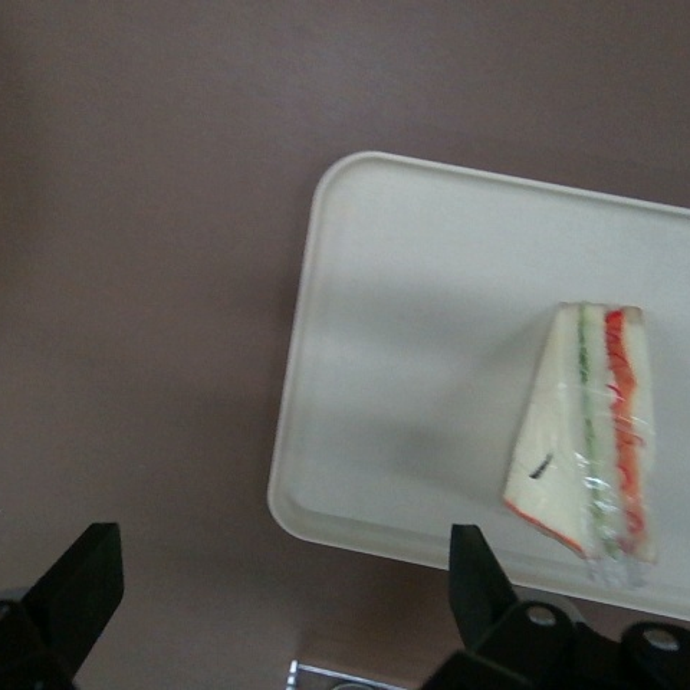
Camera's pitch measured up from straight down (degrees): 17
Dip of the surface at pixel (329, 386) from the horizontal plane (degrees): 0
